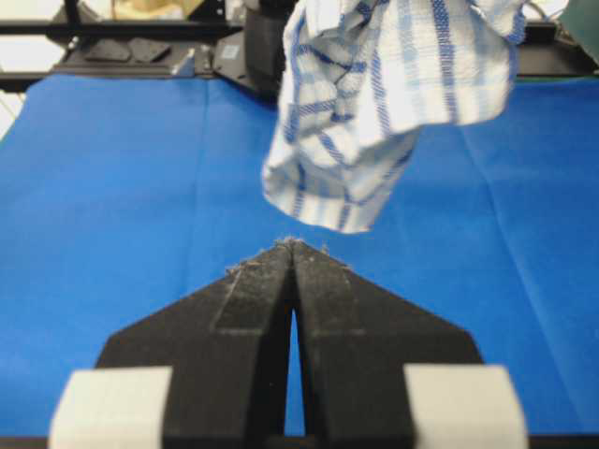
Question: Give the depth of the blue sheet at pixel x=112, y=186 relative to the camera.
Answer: I'd say 59 centimetres.

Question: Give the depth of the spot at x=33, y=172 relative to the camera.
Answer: I'd say 60 centimetres.

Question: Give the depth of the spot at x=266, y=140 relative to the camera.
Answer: I'd say 66 centimetres.

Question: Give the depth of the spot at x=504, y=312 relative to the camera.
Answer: I'd say 48 centimetres.

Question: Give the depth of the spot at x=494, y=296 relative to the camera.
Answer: I'd say 50 centimetres.

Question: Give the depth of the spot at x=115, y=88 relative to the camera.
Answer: I'd say 74 centimetres.

